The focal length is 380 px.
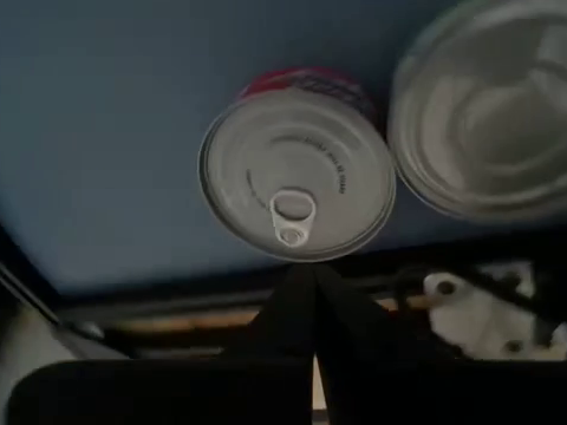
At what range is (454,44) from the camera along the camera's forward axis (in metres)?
0.12

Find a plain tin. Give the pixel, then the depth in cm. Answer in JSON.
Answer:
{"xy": [523, 109], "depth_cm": 12.9}

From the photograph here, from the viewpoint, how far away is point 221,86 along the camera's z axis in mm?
178

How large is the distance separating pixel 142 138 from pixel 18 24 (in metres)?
0.07

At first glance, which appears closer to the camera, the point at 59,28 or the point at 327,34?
the point at 327,34

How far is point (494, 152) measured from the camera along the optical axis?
14.0cm

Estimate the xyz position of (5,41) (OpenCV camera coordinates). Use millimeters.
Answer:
(-135, -83, 186)

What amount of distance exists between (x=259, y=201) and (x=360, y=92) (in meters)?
0.07

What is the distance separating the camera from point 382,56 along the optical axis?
0.16 metres

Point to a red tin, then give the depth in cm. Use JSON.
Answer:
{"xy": [295, 162], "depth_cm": 16.2}

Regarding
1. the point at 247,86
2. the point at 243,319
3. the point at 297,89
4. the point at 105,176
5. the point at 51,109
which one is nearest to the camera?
the point at 297,89

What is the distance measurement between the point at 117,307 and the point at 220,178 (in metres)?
0.16

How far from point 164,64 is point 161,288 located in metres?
0.16

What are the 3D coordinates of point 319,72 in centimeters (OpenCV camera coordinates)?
(1.5, -5.9, 16.1)

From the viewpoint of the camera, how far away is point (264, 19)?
0.16 m

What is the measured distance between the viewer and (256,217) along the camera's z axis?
18.4 centimetres

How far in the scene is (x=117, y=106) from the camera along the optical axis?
19.6cm

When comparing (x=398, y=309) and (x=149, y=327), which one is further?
(x=149, y=327)

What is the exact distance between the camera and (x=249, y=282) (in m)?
0.24
